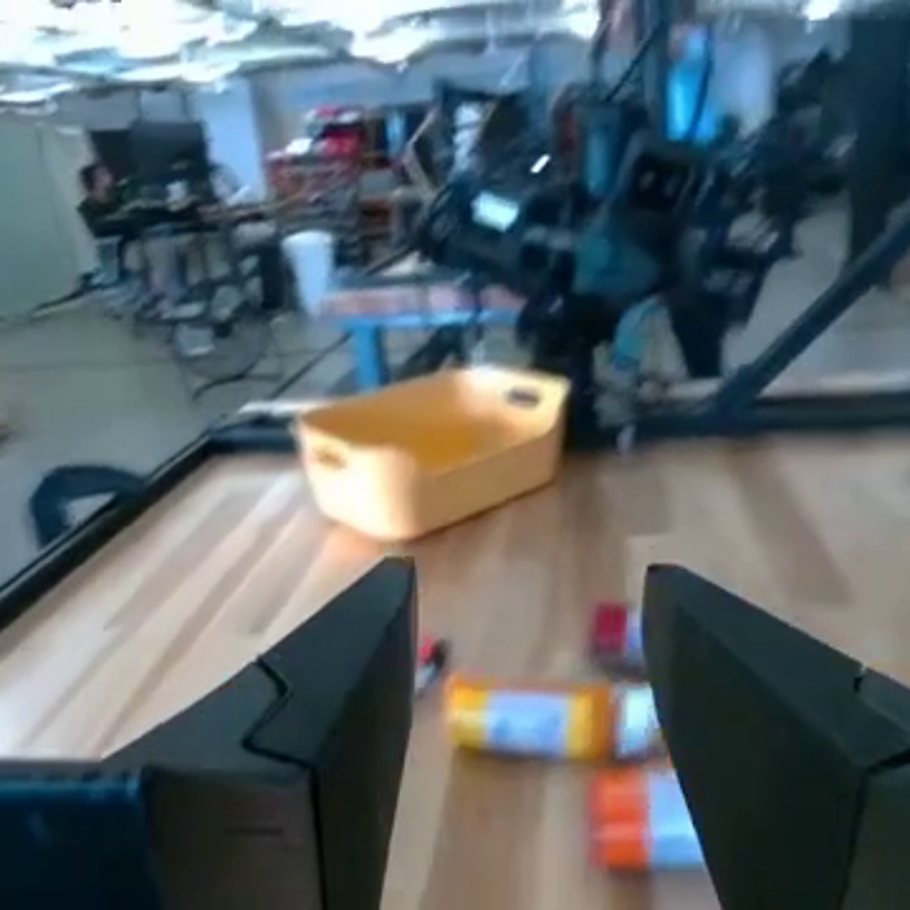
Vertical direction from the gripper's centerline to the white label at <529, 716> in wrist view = down
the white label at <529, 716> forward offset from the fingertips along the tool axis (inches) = 8.3
